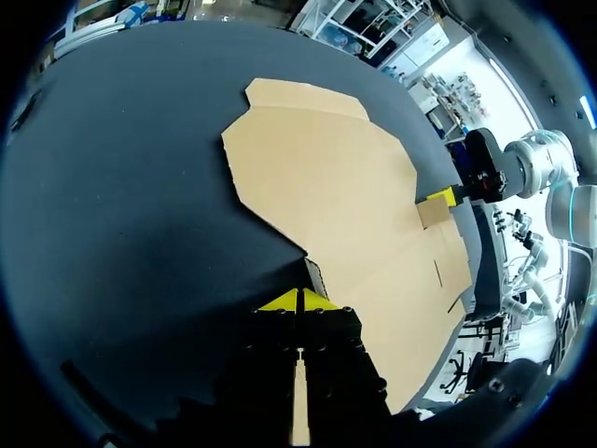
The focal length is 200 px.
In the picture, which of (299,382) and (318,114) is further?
(318,114)

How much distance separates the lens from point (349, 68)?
32.3cm

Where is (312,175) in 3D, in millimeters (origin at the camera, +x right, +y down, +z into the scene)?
(10, -36, 161)

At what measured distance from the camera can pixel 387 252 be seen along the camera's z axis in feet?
0.58

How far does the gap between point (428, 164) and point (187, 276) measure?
42.7 centimetres

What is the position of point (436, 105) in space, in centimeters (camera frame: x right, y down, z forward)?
(253.6, -213.5, 257.0)

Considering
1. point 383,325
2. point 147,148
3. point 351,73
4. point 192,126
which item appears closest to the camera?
point 147,148

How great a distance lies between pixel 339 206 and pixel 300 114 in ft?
0.34

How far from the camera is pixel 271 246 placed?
127 mm

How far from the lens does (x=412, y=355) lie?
0.503 ft

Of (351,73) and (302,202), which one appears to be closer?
(302,202)

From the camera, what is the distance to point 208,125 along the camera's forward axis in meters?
0.13

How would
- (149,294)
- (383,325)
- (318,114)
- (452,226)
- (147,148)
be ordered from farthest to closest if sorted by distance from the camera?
(452,226) > (318,114) > (383,325) > (147,148) > (149,294)

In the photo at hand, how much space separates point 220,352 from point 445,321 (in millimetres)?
289

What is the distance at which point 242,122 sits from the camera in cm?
14.3

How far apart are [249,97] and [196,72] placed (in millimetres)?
73

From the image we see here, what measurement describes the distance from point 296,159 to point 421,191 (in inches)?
8.58

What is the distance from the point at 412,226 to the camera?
21.6cm

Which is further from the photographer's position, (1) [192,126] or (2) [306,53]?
(2) [306,53]

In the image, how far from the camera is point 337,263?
0.475ft

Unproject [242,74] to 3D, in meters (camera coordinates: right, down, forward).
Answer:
(-0.064, -0.161, 0.169)

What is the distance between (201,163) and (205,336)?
0.11 m

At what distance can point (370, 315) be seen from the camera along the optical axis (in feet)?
0.47
